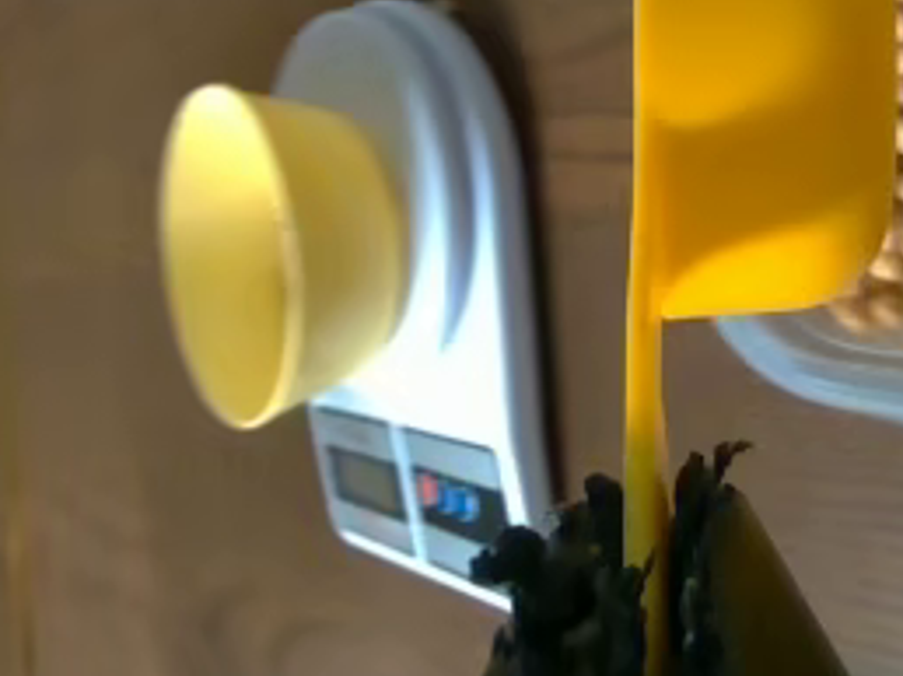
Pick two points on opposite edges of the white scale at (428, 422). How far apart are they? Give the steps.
True size ~ 21.7 cm
Edge pixels: (384, 3), (446, 584)
Apparent size = sqrt((446 - 384)**2 + (584 - 3)**2) = 584 px
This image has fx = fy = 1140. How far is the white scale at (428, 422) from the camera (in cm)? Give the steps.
Depth = focal length * true size / apparent size = 1140 * 21.7 / 584 = 42.4 cm
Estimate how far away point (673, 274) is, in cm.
13.1
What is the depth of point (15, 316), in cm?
100.0
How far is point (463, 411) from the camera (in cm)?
39.8
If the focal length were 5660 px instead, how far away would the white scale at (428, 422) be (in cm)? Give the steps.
Depth = focal length * true size / apparent size = 5660 * 21.7 / 584 = 210.3 cm
